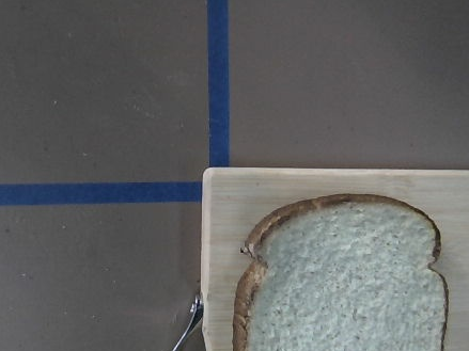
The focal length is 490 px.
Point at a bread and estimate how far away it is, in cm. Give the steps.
Position in the image: (341, 315)
Opposite edges: (233, 331), (442, 334)
Size in pixels = √((442 − 233)² + (334 − 331)²) = 209 px
Actual size ≈ 10.4 cm
Distance = focal length × actual size ÷ size in pixels = 490 × 10.4 ÷ 209 = 24.4 cm
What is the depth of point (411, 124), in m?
0.253
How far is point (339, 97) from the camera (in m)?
0.244
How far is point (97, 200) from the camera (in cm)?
23.5
